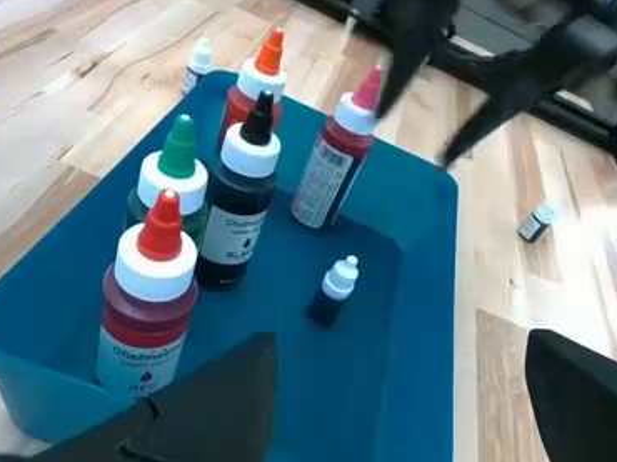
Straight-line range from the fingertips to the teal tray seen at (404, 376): 20.1 centimeters.
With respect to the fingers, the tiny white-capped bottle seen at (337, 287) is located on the left.
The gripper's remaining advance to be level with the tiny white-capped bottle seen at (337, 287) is 18.9 centimeters.
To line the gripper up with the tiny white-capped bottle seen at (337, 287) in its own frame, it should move 2.2 centimeters left and 6.3 centimeters down.
